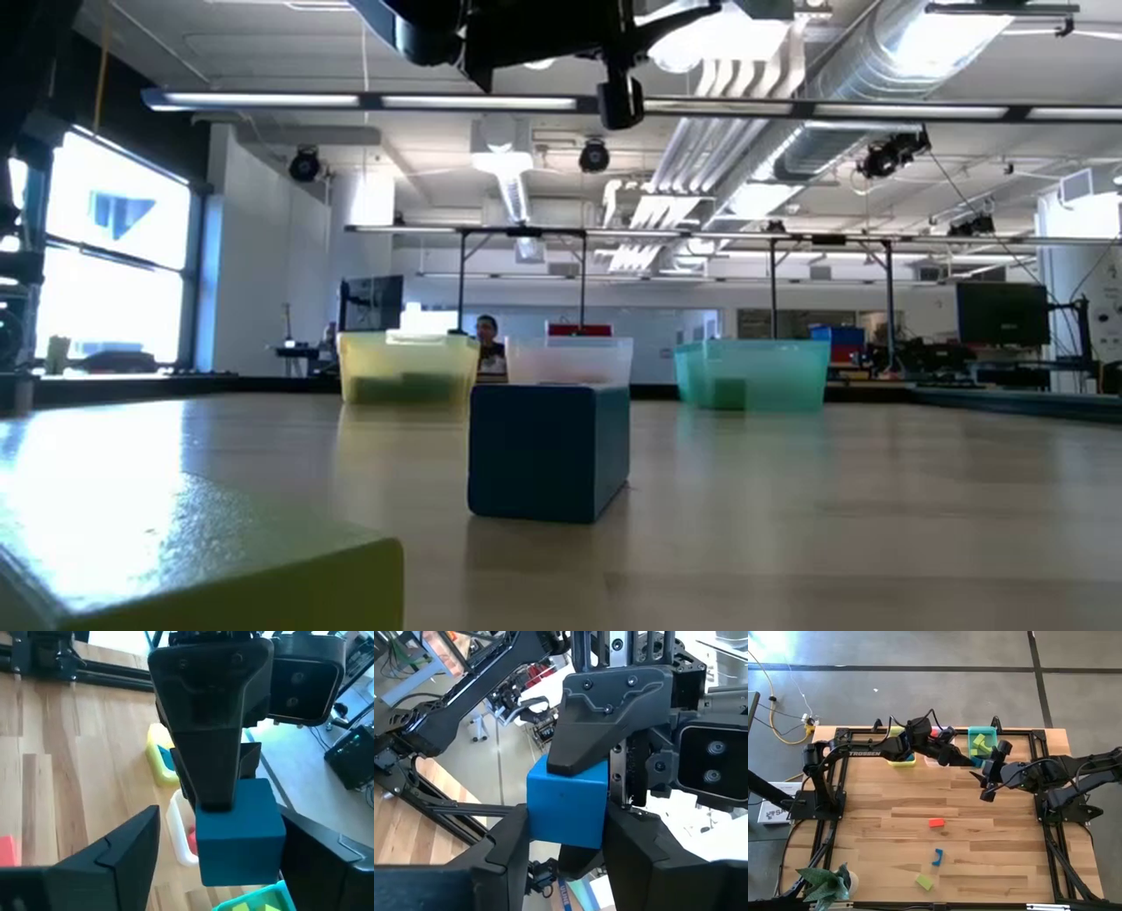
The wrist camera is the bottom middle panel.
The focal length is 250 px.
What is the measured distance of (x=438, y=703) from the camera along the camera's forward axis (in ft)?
1.286

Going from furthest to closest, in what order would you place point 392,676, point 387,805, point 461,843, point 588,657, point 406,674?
point 406,674, point 392,676, point 461,843, point 387,805, point 588,657

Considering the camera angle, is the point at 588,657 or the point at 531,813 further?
the point at 588,657

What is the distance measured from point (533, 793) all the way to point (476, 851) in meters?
0.036

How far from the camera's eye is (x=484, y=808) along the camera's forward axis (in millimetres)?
543

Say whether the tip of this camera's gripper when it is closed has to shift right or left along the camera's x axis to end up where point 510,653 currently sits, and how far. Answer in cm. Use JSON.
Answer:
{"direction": "left", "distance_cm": 6.9}

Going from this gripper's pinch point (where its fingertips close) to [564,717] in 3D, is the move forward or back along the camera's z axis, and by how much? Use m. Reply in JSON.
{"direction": "forward", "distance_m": 0.018}

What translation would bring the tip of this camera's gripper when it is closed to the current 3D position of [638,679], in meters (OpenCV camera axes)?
(0.037, -0.066, 0.021)

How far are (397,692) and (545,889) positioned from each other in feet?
3.826

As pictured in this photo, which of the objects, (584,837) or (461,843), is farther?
(461,843)

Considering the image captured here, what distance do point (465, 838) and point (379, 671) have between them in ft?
6.376

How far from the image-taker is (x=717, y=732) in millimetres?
146

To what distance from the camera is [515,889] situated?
0.240ft

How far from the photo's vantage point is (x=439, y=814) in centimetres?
52.3

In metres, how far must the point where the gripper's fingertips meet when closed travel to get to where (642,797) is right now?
0.074

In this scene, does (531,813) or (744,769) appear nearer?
(531,813)

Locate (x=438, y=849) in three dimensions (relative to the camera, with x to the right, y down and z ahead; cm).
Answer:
(-24.8, 16.0, 48.9)

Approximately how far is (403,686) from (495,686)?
1.128m

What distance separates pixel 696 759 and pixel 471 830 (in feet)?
1.851

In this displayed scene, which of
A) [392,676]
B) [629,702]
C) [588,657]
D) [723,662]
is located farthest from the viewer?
[723,662]

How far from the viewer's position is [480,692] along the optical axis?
36.7cm

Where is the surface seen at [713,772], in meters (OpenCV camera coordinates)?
(0.088, 0.001, 0.153)

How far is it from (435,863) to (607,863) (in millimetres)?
478

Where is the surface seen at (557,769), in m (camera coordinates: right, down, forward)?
(-0.002, 0.000, 0.097)

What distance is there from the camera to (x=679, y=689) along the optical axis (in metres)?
0.168

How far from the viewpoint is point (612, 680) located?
0.133 meters

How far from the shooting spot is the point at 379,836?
37.9 centimetres
